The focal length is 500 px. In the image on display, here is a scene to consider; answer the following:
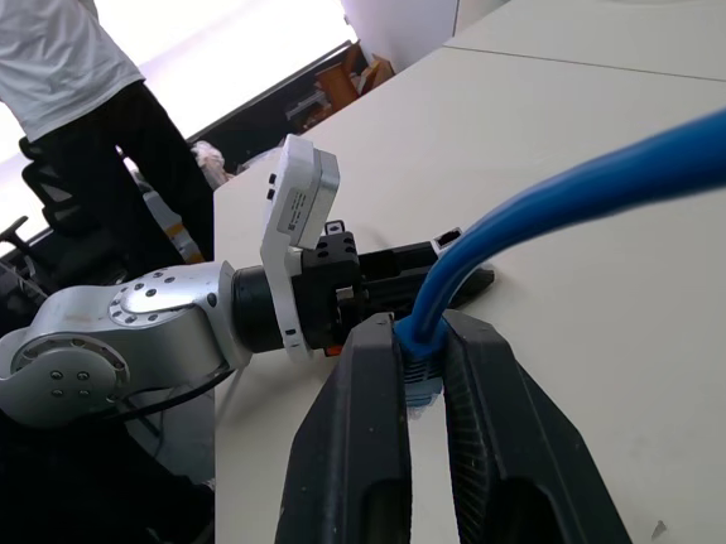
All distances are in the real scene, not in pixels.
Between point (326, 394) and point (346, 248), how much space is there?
8.32 inches

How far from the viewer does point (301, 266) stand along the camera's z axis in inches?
10.64

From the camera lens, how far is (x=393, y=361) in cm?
7.5

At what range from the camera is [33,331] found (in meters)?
0.267

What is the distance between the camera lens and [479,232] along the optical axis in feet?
0.223

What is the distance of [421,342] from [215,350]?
0.752ft

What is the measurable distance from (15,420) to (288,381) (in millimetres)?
164

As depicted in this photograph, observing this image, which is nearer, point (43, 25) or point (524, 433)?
point (524, 433)

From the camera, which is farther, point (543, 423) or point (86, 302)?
point (86, 302)

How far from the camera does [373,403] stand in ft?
0.220

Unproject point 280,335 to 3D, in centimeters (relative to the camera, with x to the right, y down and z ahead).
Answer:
(-4.9, 3.8, 29.5)

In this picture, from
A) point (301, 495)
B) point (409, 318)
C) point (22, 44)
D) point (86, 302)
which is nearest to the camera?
point (301, 495)

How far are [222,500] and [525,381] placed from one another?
268mm

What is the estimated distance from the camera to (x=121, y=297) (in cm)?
28.6

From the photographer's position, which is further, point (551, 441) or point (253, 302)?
point (253, 302)

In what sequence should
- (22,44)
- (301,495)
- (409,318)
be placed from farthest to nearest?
(22,44) → (409,318) → (301,495)

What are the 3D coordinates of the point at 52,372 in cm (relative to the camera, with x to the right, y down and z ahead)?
(-17.0, 5.5, 26.9)

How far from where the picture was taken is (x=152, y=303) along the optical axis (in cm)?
27.6

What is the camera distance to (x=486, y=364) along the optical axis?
0.239 ft

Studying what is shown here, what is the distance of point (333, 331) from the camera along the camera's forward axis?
0.947 feet

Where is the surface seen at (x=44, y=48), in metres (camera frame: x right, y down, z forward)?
(-0.679, -0.477, 1.065)

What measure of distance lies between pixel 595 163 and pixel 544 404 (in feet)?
0.106
